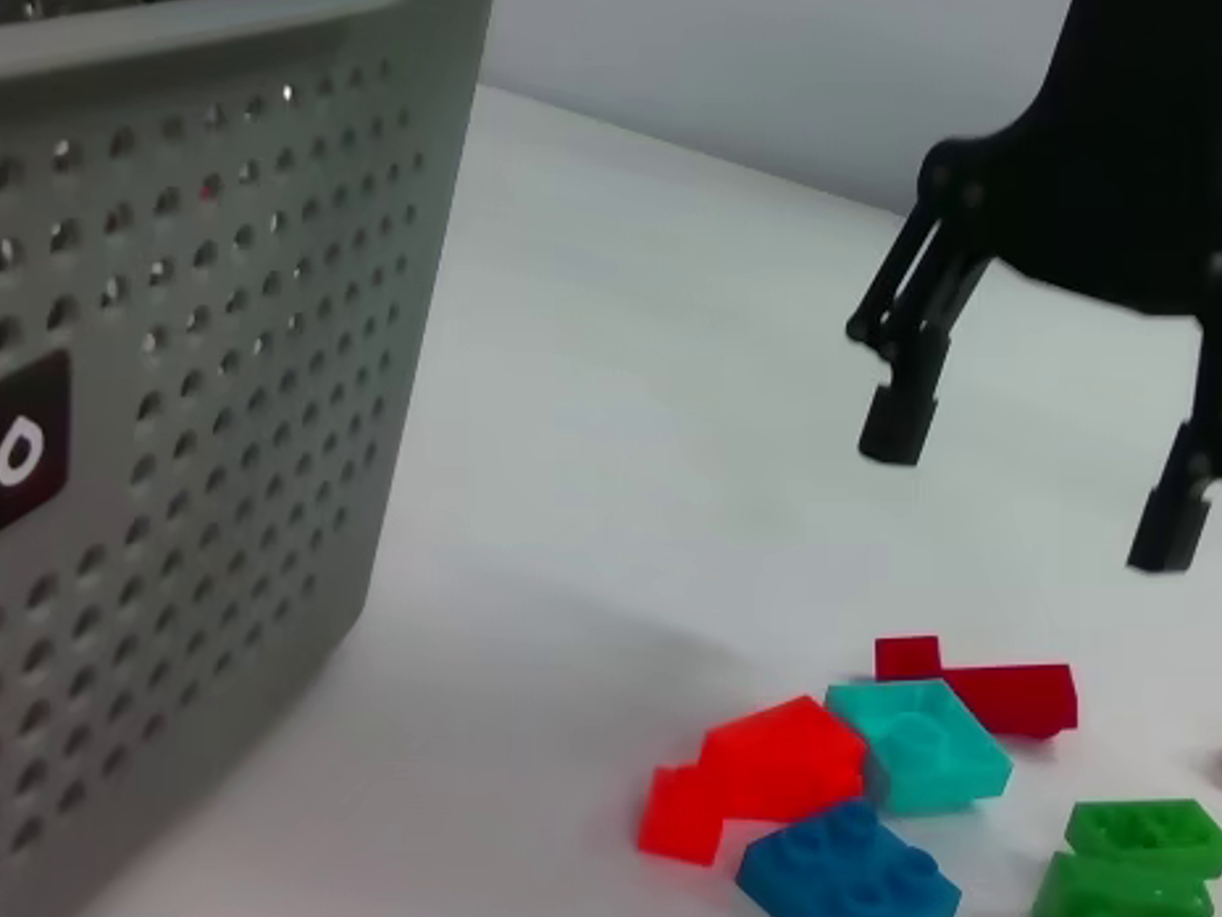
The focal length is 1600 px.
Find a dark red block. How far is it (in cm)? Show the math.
Position in the image: (1013, 697)
Opposite edges: (875, 667), (1079, 710)
Size in pixels = √((1079 − 875)² + (710 − 667)²) = 208 px
Actual size ≈ 4.9 cm
Distance = focal length × actual size / size in pixels = 1600 × 4.9 / 208 = 37.7 cm
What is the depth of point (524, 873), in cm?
30.5
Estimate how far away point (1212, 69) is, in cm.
31.8
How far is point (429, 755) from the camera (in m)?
0.331
